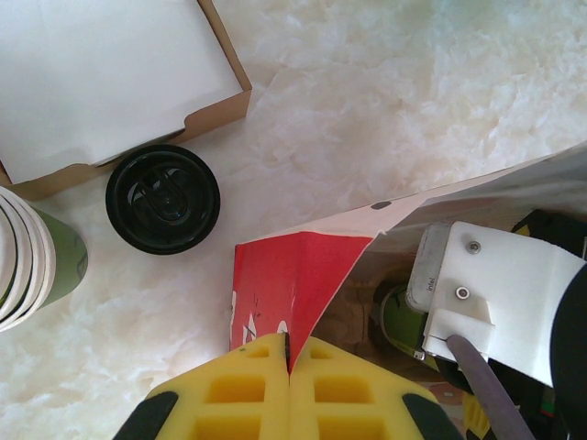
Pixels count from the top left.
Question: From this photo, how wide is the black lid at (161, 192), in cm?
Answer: about 9.0 centimeters

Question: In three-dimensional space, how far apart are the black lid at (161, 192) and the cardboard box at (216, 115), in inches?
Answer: about 3.2 inches

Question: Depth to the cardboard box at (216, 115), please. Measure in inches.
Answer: about 12.2 inches

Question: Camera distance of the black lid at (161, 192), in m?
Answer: about 0.307 meters

